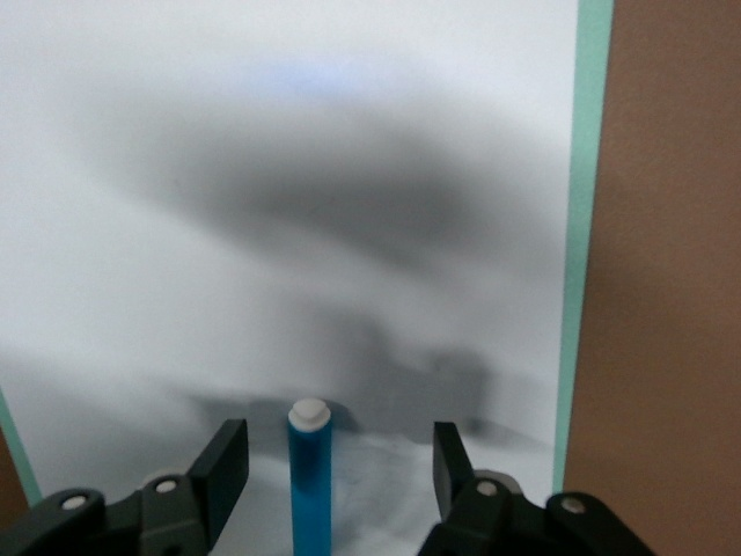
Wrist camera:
[INFO] the blue marker at (309, 417) L/R: Left.
[INFO] the blue marker at (309, 417) height off gripper centerline, wrist view: 11 millimetres up.
